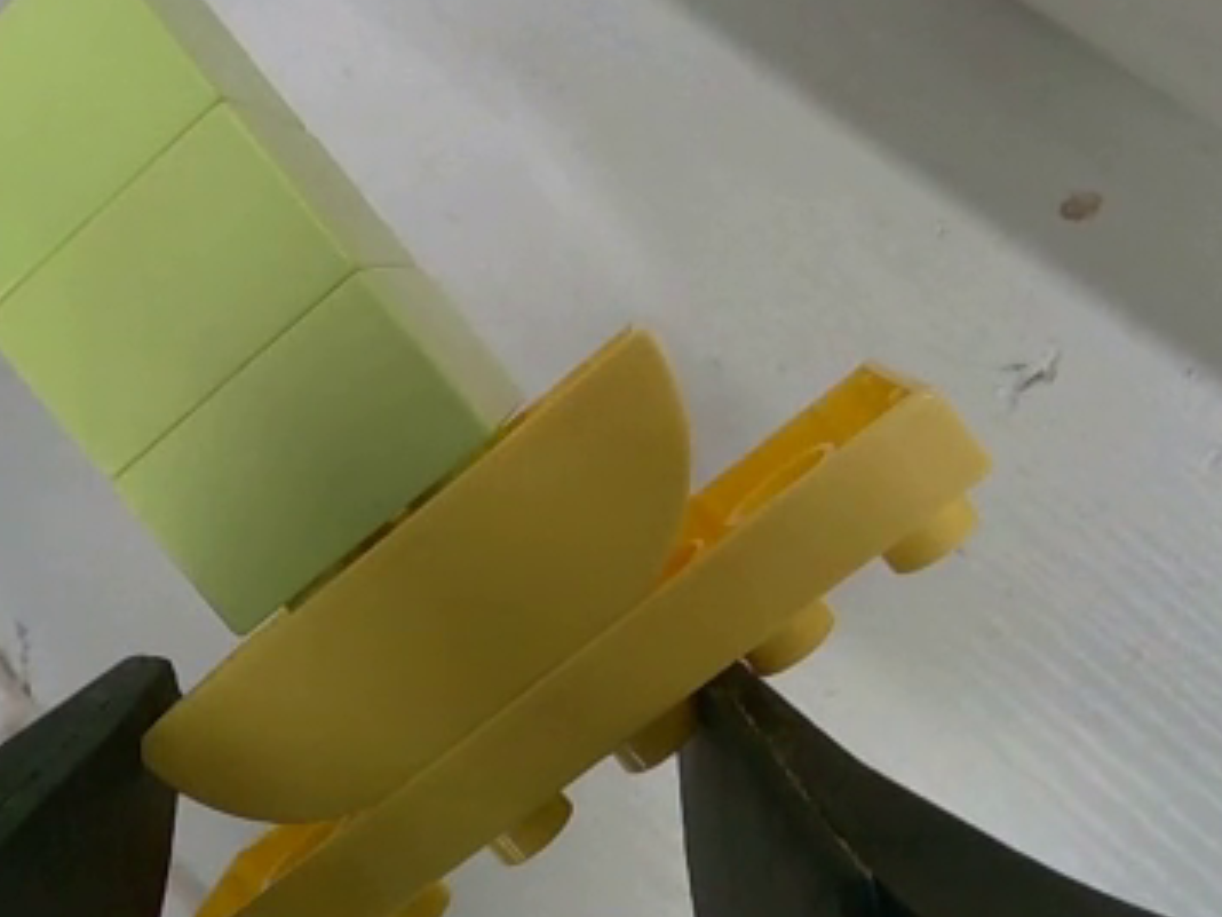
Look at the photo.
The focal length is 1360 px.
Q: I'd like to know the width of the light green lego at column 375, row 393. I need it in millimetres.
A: About 19 mm, judging by the image.
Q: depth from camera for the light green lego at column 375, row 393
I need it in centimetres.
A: About 12.0 cm from the camera.
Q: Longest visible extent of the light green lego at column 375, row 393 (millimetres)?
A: Probably 35 mm.
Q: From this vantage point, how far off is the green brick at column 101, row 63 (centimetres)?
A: Looks like 11.8 cm.
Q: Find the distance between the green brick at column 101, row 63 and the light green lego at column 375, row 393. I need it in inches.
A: ~1.5 in
